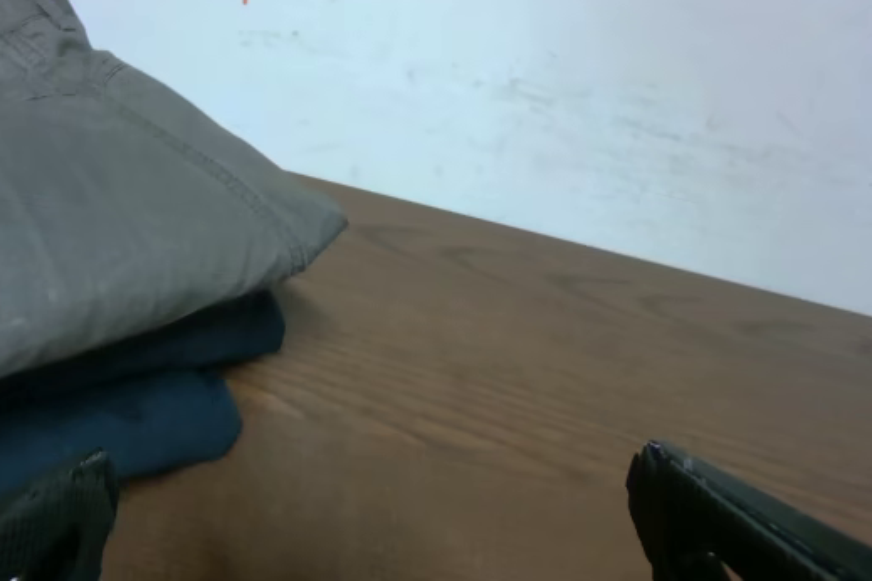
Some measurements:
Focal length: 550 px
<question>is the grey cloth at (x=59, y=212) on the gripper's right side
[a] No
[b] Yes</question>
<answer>a</answer>
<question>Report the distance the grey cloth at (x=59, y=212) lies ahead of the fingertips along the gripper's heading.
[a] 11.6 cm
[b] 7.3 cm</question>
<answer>a</answer>
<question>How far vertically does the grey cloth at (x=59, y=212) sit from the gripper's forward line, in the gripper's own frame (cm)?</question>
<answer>Up: 0.8 cm.</answer>
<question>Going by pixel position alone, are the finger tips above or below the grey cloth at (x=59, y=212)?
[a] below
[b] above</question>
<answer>a</answer>
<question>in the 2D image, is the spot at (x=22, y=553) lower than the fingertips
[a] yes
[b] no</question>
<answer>a</answer>
